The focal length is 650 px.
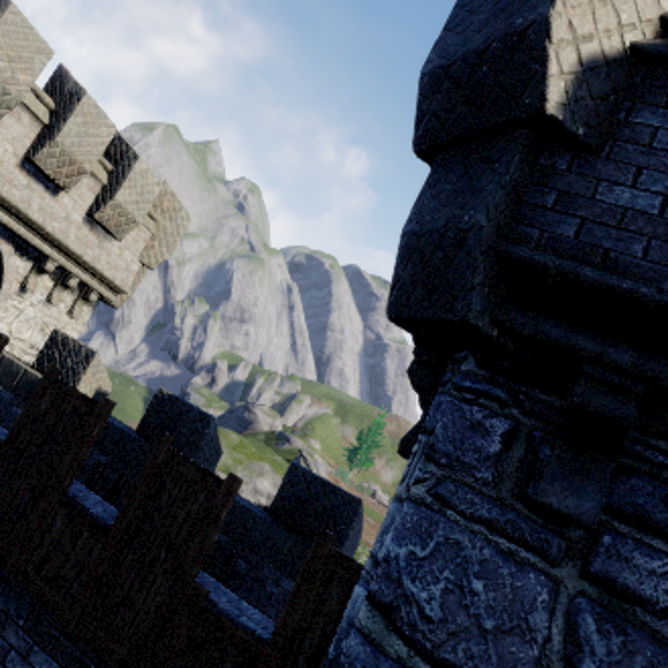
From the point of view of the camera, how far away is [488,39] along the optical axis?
15.3ft

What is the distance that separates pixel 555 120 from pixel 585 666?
309cm

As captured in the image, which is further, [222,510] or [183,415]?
[183,415]

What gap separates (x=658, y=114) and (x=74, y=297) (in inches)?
558

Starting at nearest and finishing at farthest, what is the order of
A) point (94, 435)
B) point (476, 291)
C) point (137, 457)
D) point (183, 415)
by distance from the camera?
point (476, 291), point (94, 435), point (137, 457), point (183, 415)

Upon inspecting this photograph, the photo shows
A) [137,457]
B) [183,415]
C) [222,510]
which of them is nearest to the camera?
[222,510]

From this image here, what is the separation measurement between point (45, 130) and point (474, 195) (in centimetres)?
1039

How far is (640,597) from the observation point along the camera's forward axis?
13.8 feet

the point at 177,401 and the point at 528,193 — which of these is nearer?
the point at 528,193

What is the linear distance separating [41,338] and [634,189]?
14.2 metres

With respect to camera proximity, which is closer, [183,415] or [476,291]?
[476,291]

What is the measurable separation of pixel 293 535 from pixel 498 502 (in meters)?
7.28

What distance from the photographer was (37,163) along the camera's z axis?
11818 mm

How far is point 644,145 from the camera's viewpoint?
4416mm

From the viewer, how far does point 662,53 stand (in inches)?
176

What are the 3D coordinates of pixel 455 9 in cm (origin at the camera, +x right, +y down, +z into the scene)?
(104, -280, 542)

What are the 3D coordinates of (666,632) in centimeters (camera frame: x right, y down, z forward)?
(168, 149, 415)

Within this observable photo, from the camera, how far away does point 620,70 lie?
4505mm

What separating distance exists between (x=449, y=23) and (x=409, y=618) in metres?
4.41

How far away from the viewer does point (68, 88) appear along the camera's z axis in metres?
12.1

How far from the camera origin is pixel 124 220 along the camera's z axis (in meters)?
14.8

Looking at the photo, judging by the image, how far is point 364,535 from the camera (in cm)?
6221

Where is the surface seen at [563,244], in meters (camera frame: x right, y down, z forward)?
(1.39, -0.60, 4.32)
